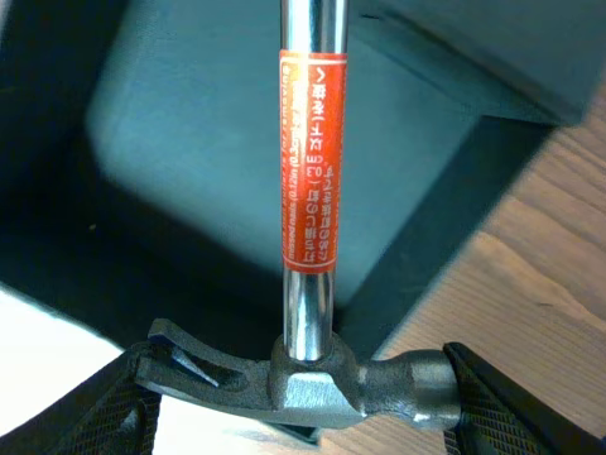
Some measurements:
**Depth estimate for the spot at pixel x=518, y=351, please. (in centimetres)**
Close to 27.2 centimetres.

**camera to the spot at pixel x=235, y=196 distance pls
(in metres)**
Maybe 0.246 metres.

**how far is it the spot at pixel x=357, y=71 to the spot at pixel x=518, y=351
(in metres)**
0.207 metres or so.

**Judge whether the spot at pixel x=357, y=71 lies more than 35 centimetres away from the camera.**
No

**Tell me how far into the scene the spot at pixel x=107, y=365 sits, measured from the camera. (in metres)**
0.078 metres or so.

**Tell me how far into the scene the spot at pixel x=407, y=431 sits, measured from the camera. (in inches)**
Estimated at 11.7 inches.

